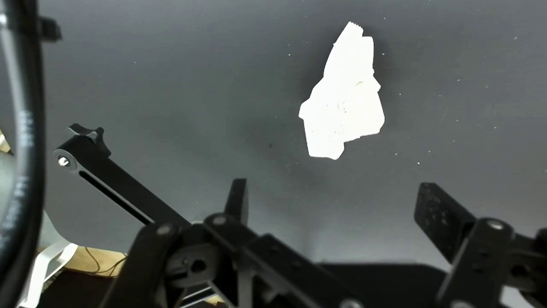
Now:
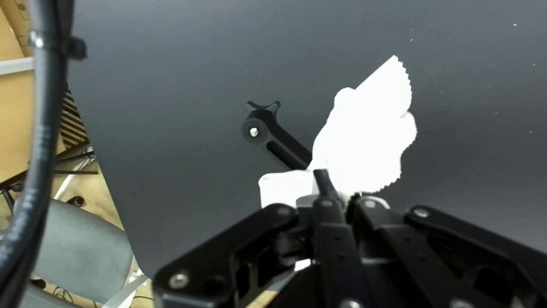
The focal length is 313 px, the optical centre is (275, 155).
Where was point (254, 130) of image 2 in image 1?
[63, 158]
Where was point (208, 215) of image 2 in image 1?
hidden
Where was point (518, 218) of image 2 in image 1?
[384, 224]
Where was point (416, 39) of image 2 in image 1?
[293, 53]
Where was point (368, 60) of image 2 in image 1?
[249, 67]
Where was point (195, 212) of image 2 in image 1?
hidden
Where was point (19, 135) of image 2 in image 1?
out of view
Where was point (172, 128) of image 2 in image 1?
[67, 106]
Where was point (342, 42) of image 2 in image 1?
[224, 46]
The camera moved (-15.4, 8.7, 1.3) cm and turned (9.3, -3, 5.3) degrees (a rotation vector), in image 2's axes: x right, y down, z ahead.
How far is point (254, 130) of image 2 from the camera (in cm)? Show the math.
In image 1: (63, 158)
Lens distortion: small
With the camera's turn undone = (63, 158) rotated by (-9.3, 3, -5.3) degrees = (86, 227)
Shift in x = 86 - 254 = -168 px
Pixels from centre = 86 - 275 = -189 px
Depth = (focal length * move right - pixels from centre * move ahead) / shift = (313 * (-15.4) - (-189) * 1.3) / (-168) = (-4820.2 - (-245.7)) / (-168) = -4574.5 / (-168) = 27.2 cm
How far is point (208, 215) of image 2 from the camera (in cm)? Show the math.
In image 1: hidden, so can't triangulate
Depth by eye ~ 62.9 cm
